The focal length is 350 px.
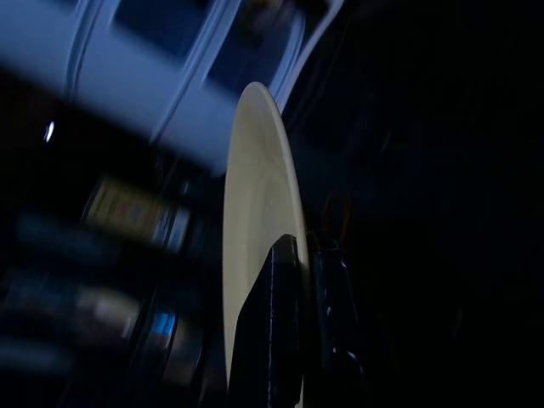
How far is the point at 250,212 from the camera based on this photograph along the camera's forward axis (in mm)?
245

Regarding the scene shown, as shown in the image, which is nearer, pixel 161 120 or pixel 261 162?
pixel 261 162

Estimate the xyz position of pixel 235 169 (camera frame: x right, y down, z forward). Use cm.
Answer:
(-2.7, -2.3, 25.0)

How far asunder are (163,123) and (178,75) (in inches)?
2.55

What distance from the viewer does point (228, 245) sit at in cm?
27.1

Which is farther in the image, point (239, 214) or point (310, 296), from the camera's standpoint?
point (239, 214)

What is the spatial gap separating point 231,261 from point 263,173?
88 mm

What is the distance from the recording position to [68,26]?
1.154 ft

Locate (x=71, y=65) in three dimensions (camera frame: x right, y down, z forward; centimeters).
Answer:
(-22.2, -15.0, 38.1)

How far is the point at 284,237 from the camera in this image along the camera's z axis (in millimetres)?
96

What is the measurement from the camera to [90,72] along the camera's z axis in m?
0.386

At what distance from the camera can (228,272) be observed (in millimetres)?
267

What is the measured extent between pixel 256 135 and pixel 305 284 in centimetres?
13.9

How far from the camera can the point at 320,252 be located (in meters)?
0.084

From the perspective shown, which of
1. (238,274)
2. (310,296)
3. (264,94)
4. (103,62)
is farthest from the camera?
(103,62)

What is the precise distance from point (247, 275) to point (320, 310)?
0.178 metres

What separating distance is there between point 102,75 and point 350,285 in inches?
16.09

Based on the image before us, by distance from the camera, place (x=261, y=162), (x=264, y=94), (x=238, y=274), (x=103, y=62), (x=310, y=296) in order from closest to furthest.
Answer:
(x=310, y=296) → (x=264, y=94) → (x=261, y=162) → (x=238, y=274) → (x=103, y=62)

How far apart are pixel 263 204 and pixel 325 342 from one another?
154 mm

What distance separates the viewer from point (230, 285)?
260mm

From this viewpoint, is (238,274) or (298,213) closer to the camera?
(298,213)

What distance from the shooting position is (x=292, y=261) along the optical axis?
0.083 metres

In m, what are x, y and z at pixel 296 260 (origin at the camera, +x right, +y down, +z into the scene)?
(0.006, 0.014, 0.084)
